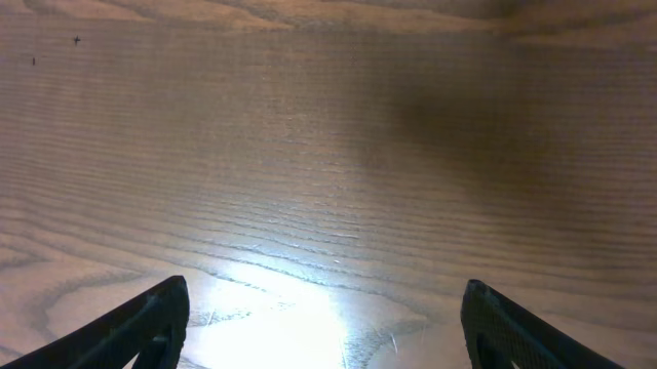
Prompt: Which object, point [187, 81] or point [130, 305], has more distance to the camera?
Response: Between point [187, 81] and point [130, 305], the more distant from the lens is point [187, 81].

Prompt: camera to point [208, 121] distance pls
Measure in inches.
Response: The distance between the lens and point [208, 121] is 9.1 in.

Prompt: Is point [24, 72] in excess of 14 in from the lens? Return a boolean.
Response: False

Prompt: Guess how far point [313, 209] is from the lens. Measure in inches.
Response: Relative to the camera, point [313, 209] sits at a depth of 8.7 in.

